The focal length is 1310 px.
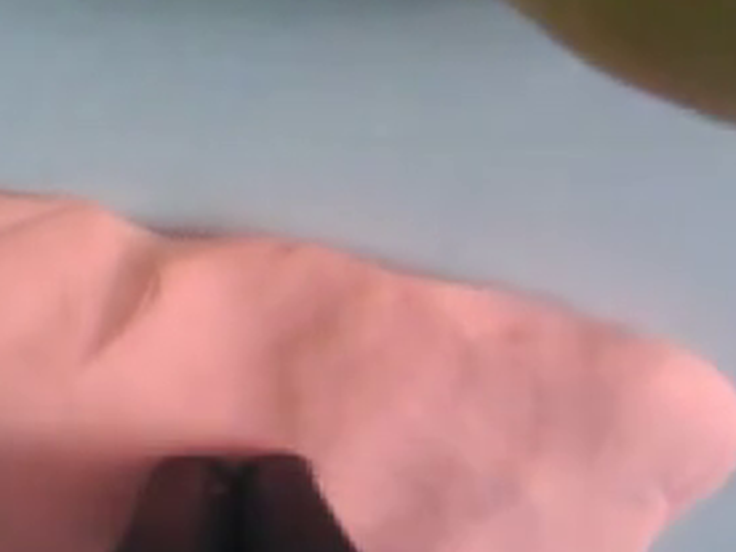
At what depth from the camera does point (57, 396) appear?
0.12m

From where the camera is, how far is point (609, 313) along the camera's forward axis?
129 millimetres

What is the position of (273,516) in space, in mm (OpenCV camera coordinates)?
(-7, 18, 102)

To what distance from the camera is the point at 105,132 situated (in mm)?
118

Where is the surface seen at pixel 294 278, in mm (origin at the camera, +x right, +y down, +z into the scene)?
(-7, 0, 119)

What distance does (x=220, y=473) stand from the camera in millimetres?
113

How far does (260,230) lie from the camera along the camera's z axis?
0.403 feet

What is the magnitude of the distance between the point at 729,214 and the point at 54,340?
0.208ft

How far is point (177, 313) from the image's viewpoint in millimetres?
118

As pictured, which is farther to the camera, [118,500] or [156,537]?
[118,500]

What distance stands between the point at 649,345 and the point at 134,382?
0.05 meters

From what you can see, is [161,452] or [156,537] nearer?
[156,537]

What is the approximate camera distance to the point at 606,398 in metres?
0.13

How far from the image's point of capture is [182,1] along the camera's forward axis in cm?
11.5

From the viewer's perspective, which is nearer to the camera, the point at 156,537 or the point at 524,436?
the point at 156,537

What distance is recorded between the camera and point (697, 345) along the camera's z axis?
0.430ft

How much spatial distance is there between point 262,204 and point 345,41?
0.056 ft

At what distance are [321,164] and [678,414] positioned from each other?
40 millimetres

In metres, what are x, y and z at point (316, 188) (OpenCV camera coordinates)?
(-0.005, -0.008, 0.122)
